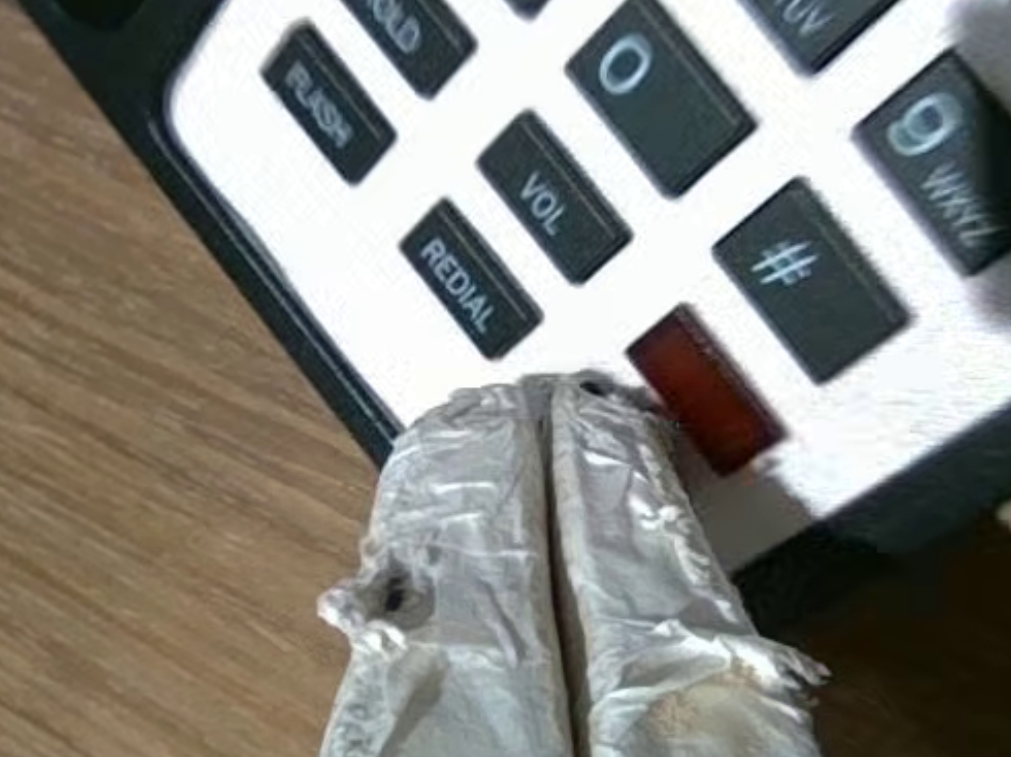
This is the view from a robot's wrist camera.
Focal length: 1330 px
How long is the keypad at column 648, row 83 in actual size? Use inches. 0.6 in
Find the distance between the keypad at column 648, row 83 and the camera. Use inches. 4.4 in
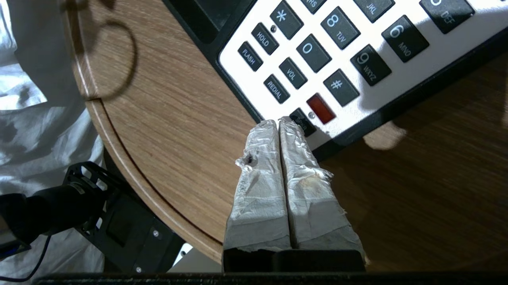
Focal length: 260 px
Find the distance between the keypad at column 311, row 50 and the camera. Use inches. 4.6 in
